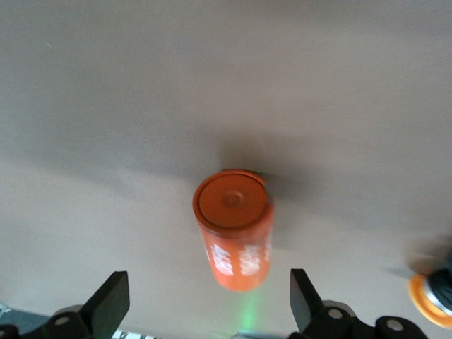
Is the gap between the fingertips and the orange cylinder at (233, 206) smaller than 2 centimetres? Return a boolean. false
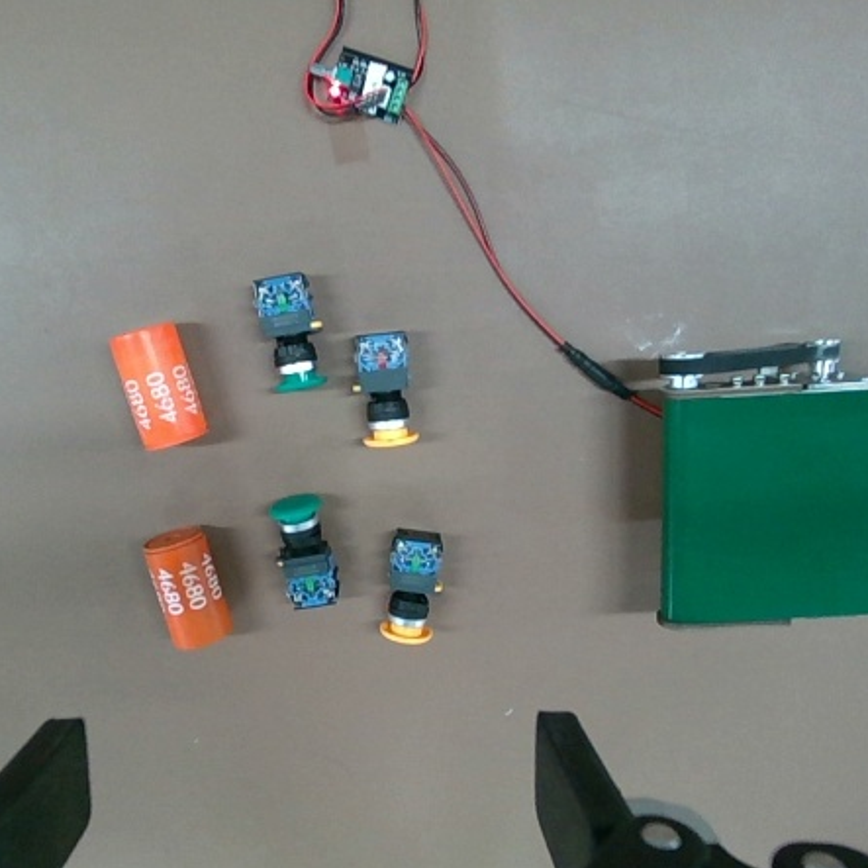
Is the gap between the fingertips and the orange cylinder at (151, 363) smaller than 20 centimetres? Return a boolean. false
